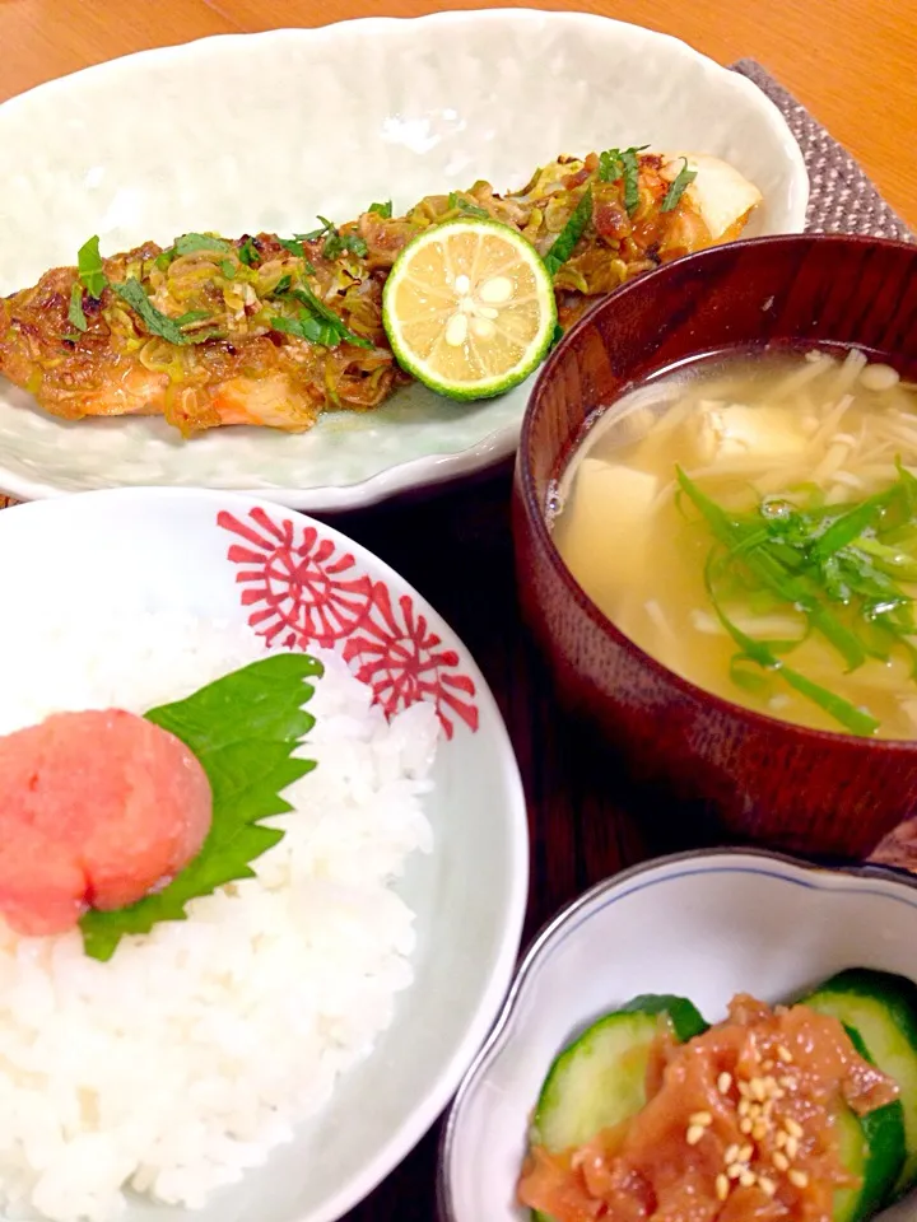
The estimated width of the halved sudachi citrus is 3.9 centimetres.
